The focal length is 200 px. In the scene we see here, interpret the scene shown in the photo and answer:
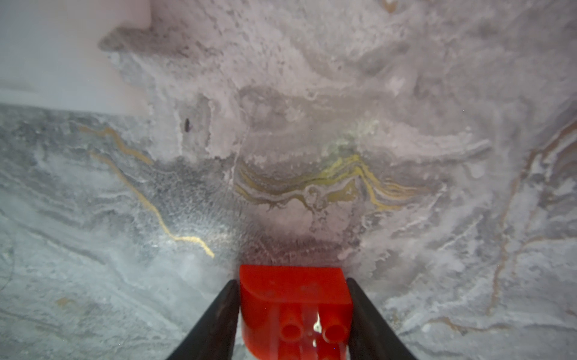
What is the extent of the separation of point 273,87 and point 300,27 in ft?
0.066

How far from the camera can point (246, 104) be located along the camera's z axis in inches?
3.00

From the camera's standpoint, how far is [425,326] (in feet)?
0.351

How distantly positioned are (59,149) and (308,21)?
10.6 centimetres

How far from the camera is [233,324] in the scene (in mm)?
88

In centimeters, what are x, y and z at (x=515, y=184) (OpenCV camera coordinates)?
(9.7, 0.3, 8.6)

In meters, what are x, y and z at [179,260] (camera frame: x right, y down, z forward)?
(-0.051, 0.036, 0.094)

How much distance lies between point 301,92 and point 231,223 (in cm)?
5.9

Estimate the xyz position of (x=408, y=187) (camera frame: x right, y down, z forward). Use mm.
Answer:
(51, 4, 86)

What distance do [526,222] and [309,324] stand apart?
0.348 ft

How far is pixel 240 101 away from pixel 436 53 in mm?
72

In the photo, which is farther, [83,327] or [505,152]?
[83,327]

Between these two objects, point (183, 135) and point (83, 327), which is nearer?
point (183, 135)

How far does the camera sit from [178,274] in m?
0.096

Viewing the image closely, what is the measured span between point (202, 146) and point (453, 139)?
0.100 metres

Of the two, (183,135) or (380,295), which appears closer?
(183,135)

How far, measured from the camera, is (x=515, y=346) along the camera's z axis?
0.366 ft

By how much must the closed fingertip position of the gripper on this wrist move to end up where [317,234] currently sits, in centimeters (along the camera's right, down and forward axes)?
(1.2, -2.6, -0.4)

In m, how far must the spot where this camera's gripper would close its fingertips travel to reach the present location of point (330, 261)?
0.023

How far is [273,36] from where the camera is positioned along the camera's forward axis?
0.070m

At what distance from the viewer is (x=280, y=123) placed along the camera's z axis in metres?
0.078

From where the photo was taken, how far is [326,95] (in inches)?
2.98

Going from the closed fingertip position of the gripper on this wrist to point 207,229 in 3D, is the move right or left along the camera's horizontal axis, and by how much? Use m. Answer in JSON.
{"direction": "left", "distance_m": 0.037}

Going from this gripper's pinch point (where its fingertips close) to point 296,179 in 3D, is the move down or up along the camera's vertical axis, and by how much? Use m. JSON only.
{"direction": "up", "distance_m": 0.050}

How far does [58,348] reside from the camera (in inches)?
4.24
